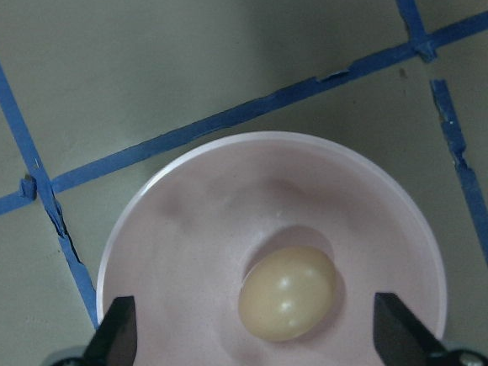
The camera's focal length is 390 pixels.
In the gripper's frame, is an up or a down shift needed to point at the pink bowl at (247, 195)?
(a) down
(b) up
b
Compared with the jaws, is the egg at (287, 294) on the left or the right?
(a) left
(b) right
b
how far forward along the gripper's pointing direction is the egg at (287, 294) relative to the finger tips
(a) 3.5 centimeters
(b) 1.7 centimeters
a
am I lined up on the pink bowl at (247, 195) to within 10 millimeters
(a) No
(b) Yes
a
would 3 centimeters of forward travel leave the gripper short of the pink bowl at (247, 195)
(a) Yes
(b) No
a
